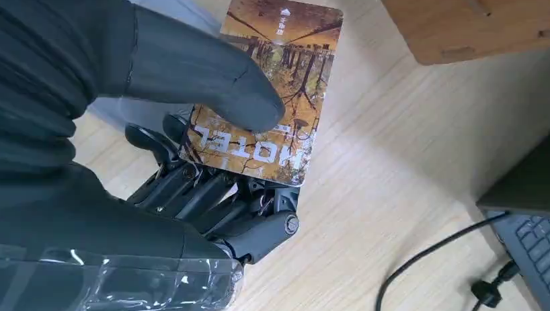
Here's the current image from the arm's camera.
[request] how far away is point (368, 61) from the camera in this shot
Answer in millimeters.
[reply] 221 mm
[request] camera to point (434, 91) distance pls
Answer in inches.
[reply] 9.4 in
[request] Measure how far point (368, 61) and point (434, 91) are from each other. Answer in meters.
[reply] 0.066 m
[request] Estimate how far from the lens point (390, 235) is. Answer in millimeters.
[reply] 254 mm
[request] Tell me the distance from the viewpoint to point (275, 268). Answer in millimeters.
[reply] 229 mm
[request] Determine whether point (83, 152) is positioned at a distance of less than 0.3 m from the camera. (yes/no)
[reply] Yes
